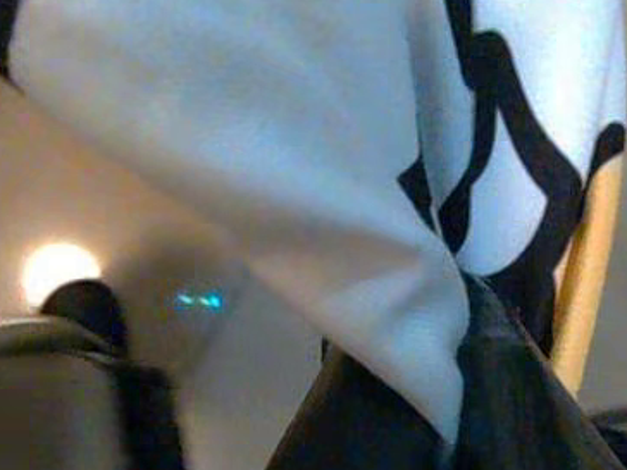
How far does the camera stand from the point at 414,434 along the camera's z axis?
0.061 meters

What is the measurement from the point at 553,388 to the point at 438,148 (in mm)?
37

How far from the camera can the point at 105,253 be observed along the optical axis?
22.68 inches

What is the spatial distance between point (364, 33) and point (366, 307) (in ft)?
0.092

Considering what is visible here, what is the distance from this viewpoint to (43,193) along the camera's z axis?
56.4cm

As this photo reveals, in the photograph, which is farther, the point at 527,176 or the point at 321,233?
the point at 527,176

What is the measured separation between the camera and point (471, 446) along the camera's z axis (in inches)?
2.40

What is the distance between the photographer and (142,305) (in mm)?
582

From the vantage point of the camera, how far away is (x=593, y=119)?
10.3 centimetres

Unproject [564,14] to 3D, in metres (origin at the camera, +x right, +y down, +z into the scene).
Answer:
(0.035, -0.031, 0.097)

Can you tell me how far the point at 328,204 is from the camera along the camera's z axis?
62 mm

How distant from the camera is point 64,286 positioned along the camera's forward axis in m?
0.566

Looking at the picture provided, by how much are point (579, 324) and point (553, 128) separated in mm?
31

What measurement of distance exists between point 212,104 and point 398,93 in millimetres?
24

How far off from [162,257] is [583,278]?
50.5 centimetres

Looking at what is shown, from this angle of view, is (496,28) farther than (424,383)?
Yes

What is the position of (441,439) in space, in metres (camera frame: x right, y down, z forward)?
(0.012, 0.019, 0.062)

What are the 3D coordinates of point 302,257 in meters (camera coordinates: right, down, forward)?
(-0.001, 0.002, 0.064)

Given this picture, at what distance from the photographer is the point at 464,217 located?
0.094 meters

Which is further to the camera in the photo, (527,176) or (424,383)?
(527,176)

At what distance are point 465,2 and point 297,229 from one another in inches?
1.75
